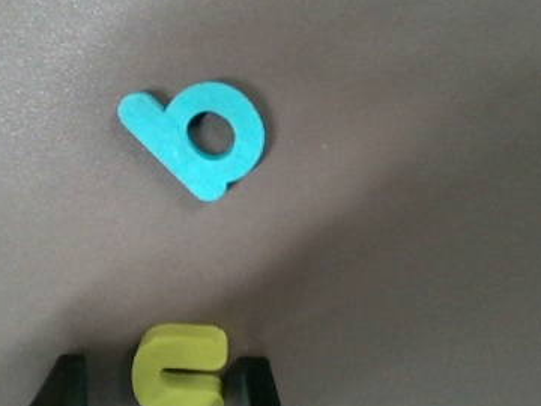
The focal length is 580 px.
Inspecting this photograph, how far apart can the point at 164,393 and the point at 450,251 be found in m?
0.080

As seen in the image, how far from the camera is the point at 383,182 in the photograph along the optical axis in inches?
5.72

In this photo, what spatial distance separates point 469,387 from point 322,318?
43 millimetres

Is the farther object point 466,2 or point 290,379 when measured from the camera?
point 290,379

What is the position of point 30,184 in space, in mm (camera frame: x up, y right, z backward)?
(5, -60, -140)

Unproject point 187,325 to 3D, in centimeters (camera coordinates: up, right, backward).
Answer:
(-3.2, -2.2, -15.1)

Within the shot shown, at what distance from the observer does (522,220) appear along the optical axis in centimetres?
14.9

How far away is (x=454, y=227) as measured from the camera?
0.149 m

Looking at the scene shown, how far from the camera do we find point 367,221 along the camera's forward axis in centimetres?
14.7

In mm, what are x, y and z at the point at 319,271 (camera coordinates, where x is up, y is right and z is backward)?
(-17, 12, -150)

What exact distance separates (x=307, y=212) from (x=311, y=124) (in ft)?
0.072

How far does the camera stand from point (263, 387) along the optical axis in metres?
0.141

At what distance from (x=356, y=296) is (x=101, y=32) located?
0.091 m

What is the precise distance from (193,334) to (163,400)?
0.019m

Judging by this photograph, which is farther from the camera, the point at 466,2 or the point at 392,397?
the point at 392,397

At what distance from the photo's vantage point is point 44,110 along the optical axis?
0.136 meters

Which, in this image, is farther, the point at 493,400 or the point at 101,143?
the point at 493,400

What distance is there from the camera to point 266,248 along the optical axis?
14.8 cm

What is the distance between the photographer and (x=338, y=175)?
0.144 m

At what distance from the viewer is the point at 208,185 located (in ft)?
0.442
